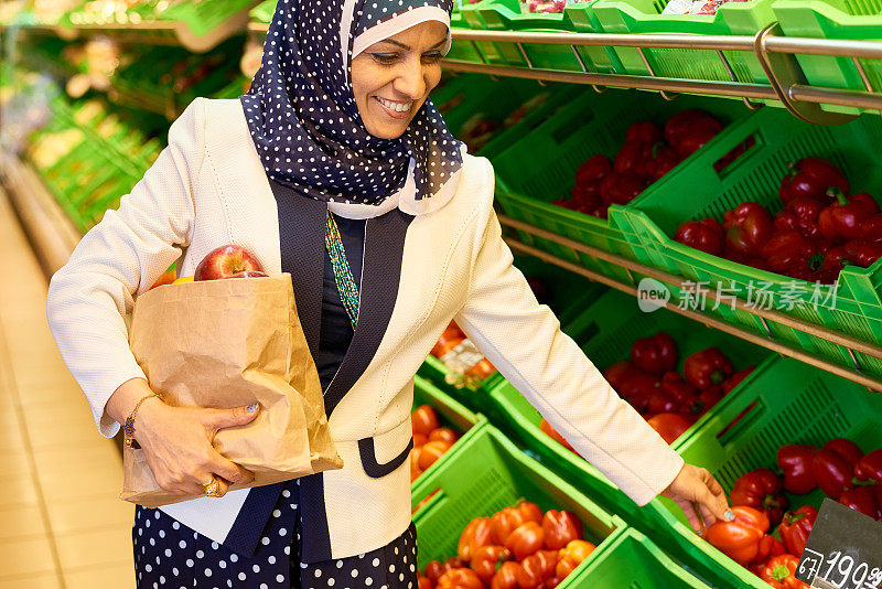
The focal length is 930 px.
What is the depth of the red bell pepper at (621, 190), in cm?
275.7
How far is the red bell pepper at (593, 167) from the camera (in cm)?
294.3
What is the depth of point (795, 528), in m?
2.146
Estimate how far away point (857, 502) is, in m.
2.059
